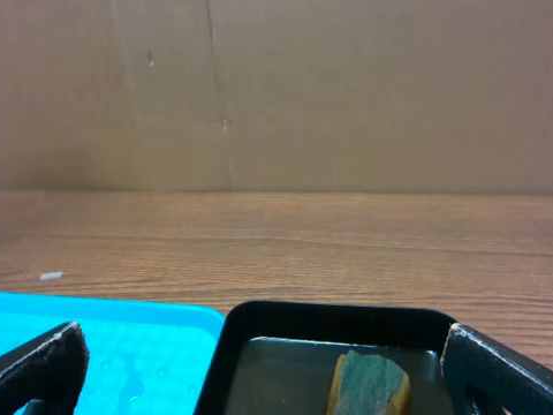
sideways move to the blue tray at [129, 336]:
12.8 cm left
the blue tray at [129, 336] z-depth:
35.4 cm
